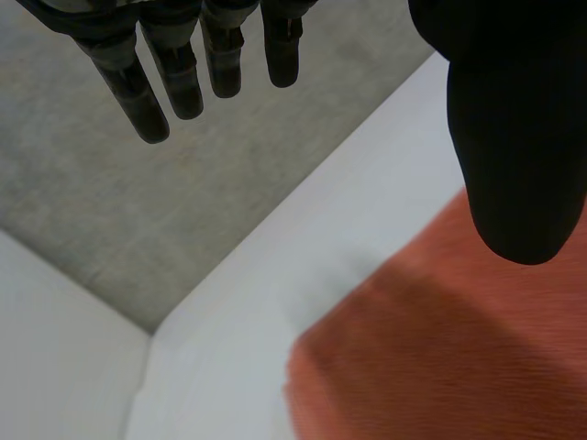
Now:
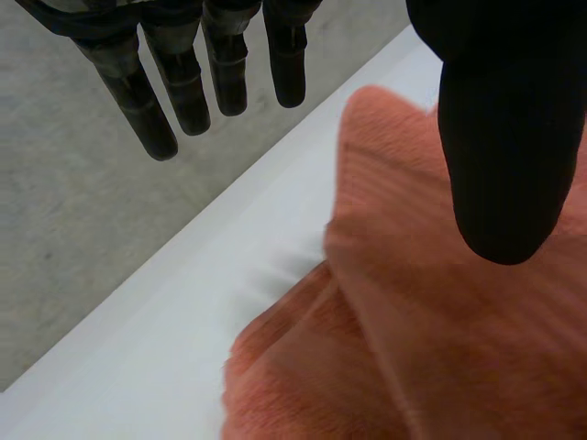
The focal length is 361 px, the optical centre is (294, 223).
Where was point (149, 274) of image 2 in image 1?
[345, 157]
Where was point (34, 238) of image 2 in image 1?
[248, 128]
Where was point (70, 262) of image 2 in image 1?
[274, 150]
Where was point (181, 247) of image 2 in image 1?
[375, 132]
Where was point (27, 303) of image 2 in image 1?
[244, 183]
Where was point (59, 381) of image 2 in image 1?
[295, 233]
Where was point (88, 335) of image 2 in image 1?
[302, 205]
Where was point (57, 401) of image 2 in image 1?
[305, 242]
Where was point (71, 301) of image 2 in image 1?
[275, 183]
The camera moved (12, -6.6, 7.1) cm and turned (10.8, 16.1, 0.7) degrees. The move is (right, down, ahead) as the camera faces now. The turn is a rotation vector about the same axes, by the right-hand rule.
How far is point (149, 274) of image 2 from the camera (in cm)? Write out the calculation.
Match in image 1: (345, 157)
Lens distortion: small
With the camera's turn undone = (345, 157) rotated by (-10.8, -16.1, -0.7) degrees = (242, 226)
Disparity in x = 242 - 149 = 93 px
Pixels from centre = 242 - 294 = -52 px
Depth = (focal length * move right - pixels from centre * move ahead) / disparity = (361 * 12 - (-52) * 7.1) / 93 = (4332 - (-369.2)) / 93 = 4701.2 / 93 = 50.6 cm
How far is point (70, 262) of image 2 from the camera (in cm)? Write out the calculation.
Match in image 1: (274, 150)
Lens distortion: small
With the camera's turn undone = (274, 150) rotated by (-10.8, -16.1, -0.7) degrees = (169, 218)
Disparity in x = 169 - 70 = 99 px
Pixels from centre = 169 - 294 = -125 px
Depth = (focal length * move right - pixels from centre * move ahead) / disparity = (361 * 12 - (-125) * 7.1) / 99 = (4332 - (-887.5)) / 99 = 5219.5 / 99 = 52.7 cm
